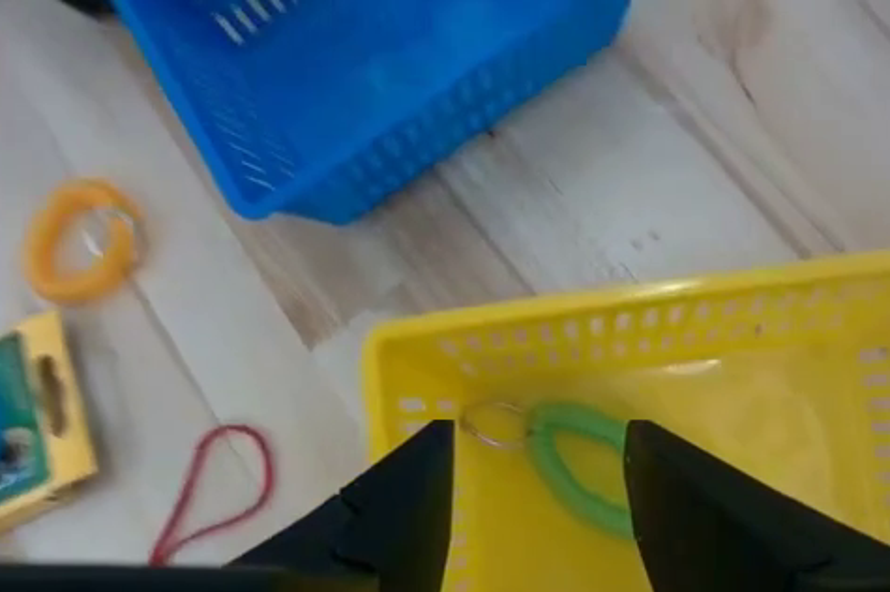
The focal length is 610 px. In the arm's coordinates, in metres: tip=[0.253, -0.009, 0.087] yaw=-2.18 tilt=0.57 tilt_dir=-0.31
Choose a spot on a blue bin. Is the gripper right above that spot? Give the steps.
Blue bin: at (325, 105)
Where the gripper would land: (568, 446)
Error right in the picture ~ -0.090 m
Error up in the picture ~ 0.131 m
Picture right, in the arm's axes = (cos(yaw), sin(yaw)) = (cos(-2.18), sin(-2.18)) = (-0.572, -0.820)
Picture up, in the arm's axes = (-sin(yaw), cos(yaw)) = (0.820, -0.572)
Move = error right * picture right + error up * picture up = -0.090 * (-0.572, -0.820) + 0.131 * (0.820, -0.572) = (0.159, -0.001) m
Target = tip + move = (0.253, -0.009) + (0.159, -0.001) = (0.412, -0.010) m
Length of the move = sqrt(0.159**2 + (-0.001)**2) = 0.159 m
Lined up (within 0.02 m)? 0.159 >= 0.02, so no
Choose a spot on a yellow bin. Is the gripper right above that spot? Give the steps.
Yellow bin: at (829, 366)
Where the gripper would land: (568, 446)
Error right in the picture ~ 0.083 m
Error up in the picture ~ 0.025 m
Picture right, in the arm's axes = (cos(yaw), sin(yaw)) = (cos(-2.18), sin(-2.18)) = (-0.572, -0.820)
Picture up, in the arm's axes = (-sin(yaw), cos(yaw)) = (0.820, -0.572)
Move = error right * picture right + error up * picture up = 0.083 * (-0.572, -0.820) + 0.025 * (0.820, -0.572) = (-0.027, -0.082) m
Target = tip + move = (0.253, -0.009) + (-0.027, -0.082) = (0.226, -0.091) m
Length of the move = sqrt((-0.027)**2 + (-0.082)**2) = 0.086 m
Lined up (within 0.02 m)? 0.086 >= 0.02, so no
